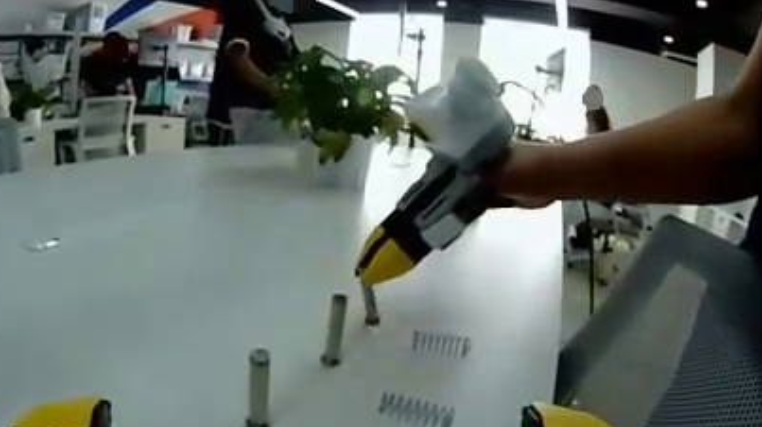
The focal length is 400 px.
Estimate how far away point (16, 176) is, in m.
0.825
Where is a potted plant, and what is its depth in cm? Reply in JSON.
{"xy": [341, 102], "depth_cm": 84.7}
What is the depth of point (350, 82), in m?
0.840
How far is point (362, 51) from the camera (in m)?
5.299
